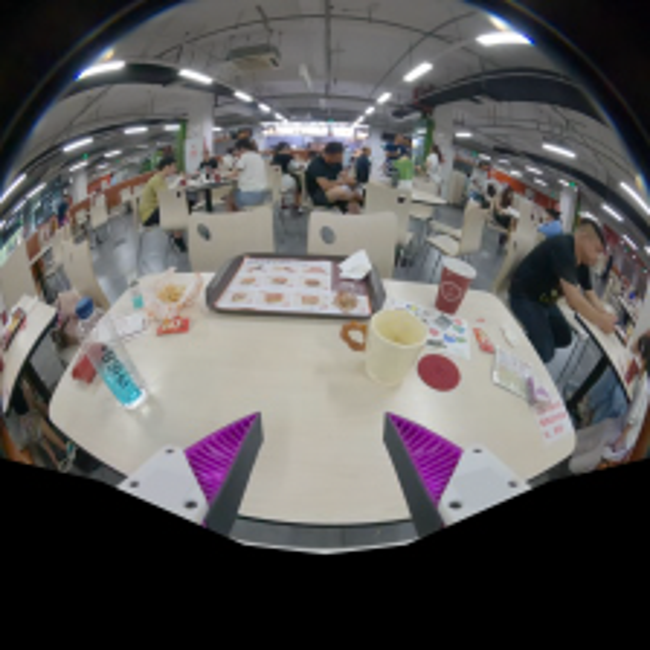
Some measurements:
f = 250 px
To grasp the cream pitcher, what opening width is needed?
10.8 cm
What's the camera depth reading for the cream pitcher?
34.7 cm
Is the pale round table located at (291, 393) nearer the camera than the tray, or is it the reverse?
the pale round table
